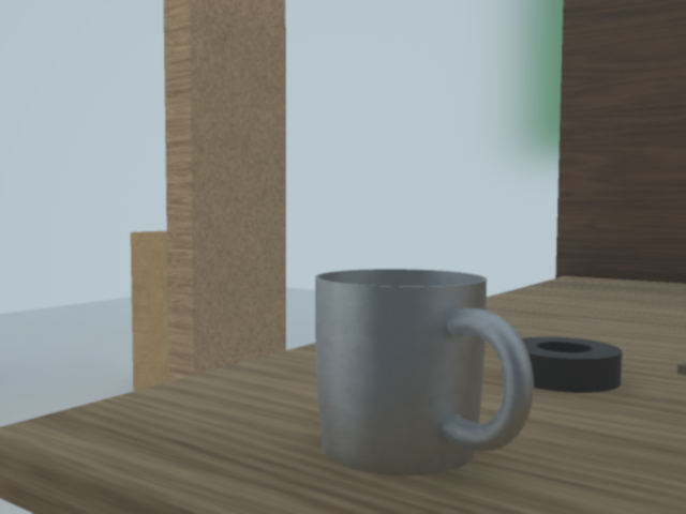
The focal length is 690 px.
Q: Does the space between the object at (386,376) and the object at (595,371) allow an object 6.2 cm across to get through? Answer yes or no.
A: yes
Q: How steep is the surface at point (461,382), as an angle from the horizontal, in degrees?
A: 88
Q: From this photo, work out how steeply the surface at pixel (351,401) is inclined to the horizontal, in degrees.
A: 87
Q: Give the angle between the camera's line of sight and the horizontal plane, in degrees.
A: 4
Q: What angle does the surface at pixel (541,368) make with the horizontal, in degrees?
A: 90
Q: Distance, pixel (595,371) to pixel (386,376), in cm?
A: 17.4
